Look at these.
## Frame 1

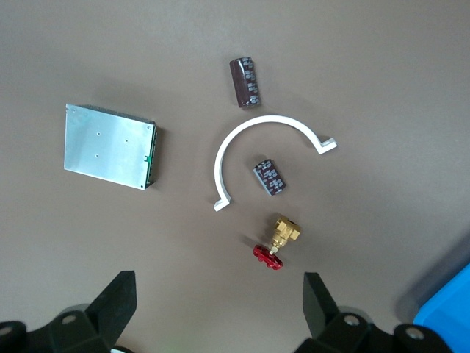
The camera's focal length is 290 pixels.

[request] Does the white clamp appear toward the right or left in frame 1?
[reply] right
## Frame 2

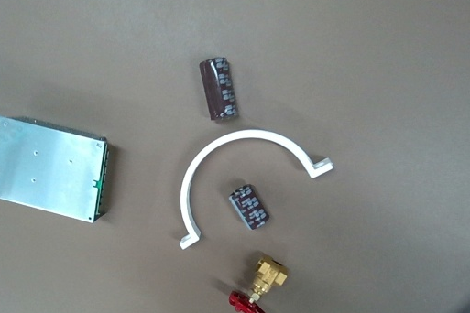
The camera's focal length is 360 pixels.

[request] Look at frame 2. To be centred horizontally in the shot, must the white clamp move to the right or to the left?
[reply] left
